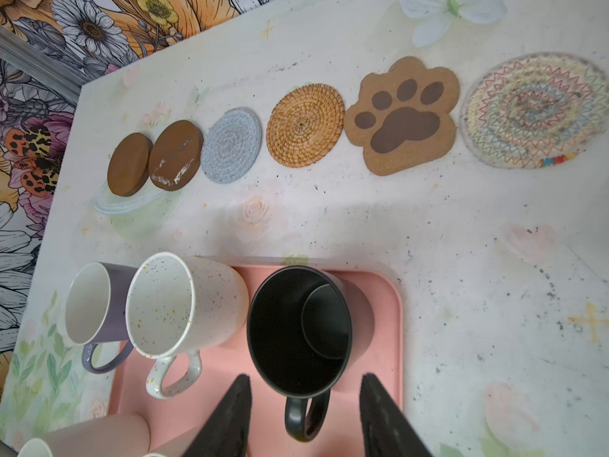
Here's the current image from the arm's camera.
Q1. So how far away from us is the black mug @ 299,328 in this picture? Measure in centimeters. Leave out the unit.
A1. 25.8

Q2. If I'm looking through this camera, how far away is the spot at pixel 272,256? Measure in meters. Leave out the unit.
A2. 0.308

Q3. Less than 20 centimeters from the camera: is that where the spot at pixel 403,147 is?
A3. no

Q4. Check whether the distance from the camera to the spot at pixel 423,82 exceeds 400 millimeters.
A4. no

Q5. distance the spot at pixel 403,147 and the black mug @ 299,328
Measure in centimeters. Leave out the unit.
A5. 20.5

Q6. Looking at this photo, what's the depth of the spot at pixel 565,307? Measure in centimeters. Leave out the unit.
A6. 19.4

